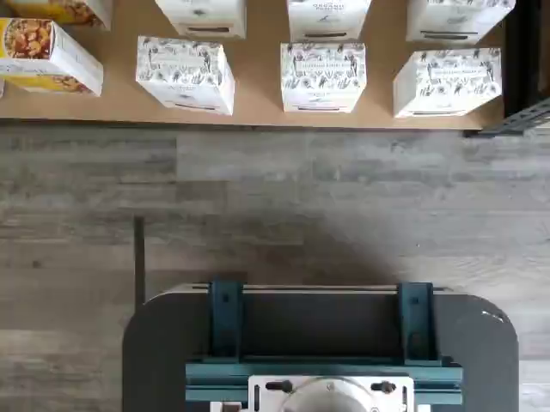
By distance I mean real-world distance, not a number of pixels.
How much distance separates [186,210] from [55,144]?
28.6cm

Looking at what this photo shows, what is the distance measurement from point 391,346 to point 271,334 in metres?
0.15

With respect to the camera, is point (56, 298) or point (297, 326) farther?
point (56, 298)

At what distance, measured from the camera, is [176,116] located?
0.93 metres

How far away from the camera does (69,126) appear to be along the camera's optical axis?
1.01 m

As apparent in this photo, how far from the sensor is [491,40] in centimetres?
91.2

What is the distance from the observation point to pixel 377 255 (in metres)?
0.99

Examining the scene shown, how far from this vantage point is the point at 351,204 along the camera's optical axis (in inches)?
38.96

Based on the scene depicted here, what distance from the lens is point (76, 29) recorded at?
933mm

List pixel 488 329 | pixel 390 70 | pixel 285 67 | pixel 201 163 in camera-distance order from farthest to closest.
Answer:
pixel 201 163
pixel 390 70
pixel 285 67
pixel 488 329

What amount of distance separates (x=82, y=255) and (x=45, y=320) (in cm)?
14.7

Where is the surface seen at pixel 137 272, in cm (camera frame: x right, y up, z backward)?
(-28.0, -11.1, -100.6)

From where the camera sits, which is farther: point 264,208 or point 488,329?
point 264,208

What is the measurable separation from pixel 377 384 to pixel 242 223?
0.49 m

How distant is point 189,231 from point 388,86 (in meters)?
0.46

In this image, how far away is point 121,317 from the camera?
3.307 feet

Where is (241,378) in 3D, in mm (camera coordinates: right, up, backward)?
(-48, -188, -598)

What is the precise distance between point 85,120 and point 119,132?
68 millimetres

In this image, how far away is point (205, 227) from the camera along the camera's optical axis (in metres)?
1.00

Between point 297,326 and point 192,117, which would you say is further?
point 192,117

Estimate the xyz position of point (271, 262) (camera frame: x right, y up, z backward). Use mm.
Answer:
(-20, -90, -996)

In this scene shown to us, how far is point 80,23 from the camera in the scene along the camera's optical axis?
0.91 metres

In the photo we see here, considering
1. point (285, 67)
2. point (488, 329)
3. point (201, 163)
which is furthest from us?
point (201, 163)
